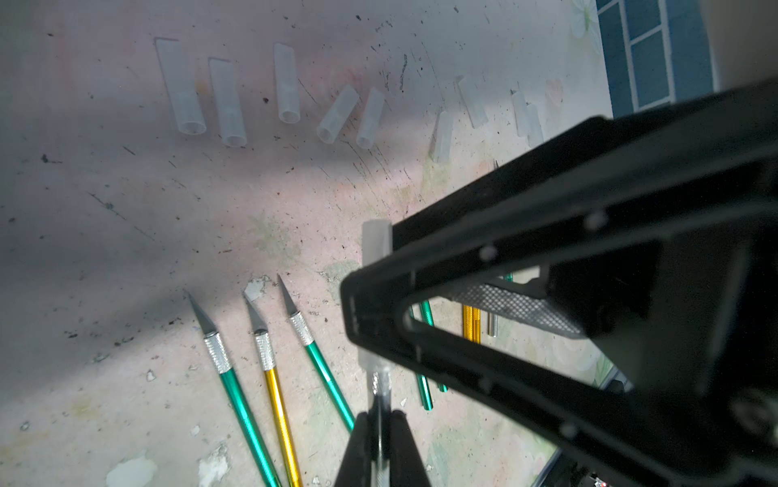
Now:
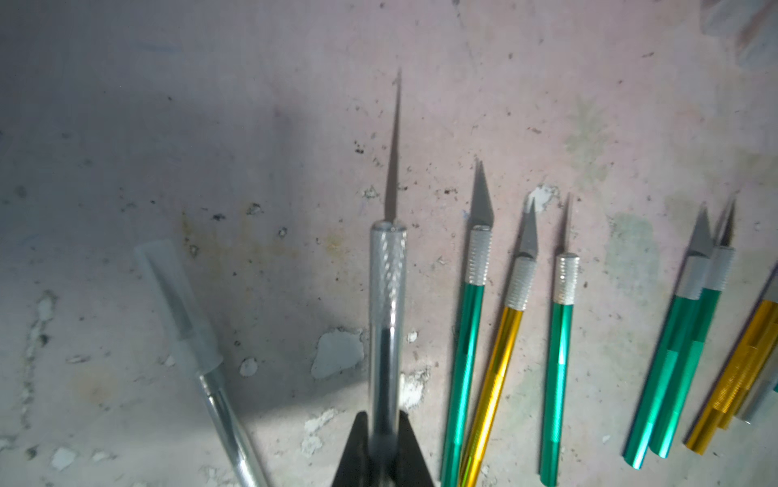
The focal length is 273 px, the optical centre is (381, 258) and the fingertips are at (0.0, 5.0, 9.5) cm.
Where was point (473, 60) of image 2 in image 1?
[146, 234]
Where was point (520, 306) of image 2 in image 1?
[269, 365]
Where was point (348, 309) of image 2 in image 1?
[122, 444]
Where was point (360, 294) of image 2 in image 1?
[129, 428]
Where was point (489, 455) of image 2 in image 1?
[312, 469]
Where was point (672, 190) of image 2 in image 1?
[358, 233]
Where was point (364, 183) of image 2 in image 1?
[90, 354]
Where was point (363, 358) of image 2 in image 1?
[158, 469]
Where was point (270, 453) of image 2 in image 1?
out of view
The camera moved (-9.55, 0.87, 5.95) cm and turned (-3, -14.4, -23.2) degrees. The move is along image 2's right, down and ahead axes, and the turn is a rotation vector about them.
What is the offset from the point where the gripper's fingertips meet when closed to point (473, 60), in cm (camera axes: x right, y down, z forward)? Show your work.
Match in image 1: (146, 234)
Lens distortion: small
Without the rotation = (146, 234) rotated by (3, 14.4, 23.2) degrees = (268, 158)
Parallax in x = 268 − 473 = -205 px
Pixels from centre = 268 − 381 = -113 px
Depth = (focal length × move right − pixels from centre × move ahead) ÷ parallax = (273 × (-9.55) − (-113) × 5.95) ÷ (-205) = (-2607.15 − (-672.35)) ÷ (-205) = -1934.8 ÷ (-205) = 9.4 cm
Right of the camera ≈ 3.2 cm
Down from the camera ≈ -6.4 cm
From the fingertips = (right, down, depth) − fingertips = (3.2, -6.4, 9.4) − (0.0, 5.0, 9.5) = (3.2, -11.4, -0.1) cm
If I closed now, would that point be between the fingertips? no
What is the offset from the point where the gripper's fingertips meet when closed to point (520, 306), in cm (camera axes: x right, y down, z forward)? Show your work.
Match in image 1: (269, 365)
Lens distortion: small
Without the rotation = (269, 365) rotated by (3, 14.4, 23.2) degrees = (316, 307)
Parallax in x = 316 − 520 = -204 px
Pixels from centre = 316 − 381 = -65 px
Depth = (focal length × move right − pixels from centre × move ahead) ÷ parallax = (273 × (-9.55) − (-65) × 5.95) ÷ (-204) = (-2607.15 − (-386.75)) ÷ (-204) = -2220.4 ÷ (-204) = 10.9 cm
Right of the camera = (x − centre x) × depth ÷ focal length = (520 − 381) × 10.9 ÷ 273 = 5.5 cm
Down from the camera = (y − centre y) × depth ÷ focal length = (306 − 258) × 10.9 ÷ 273 = 1.9 cm
From the fingertips = (right, down, depth) − fingertips = (5.5, 1.9, 10.9) − (0.0, 5.0, 9.5) = (5.5, -3.1, 1.4) cm
If I closed now, would that point be between the fingertips? no
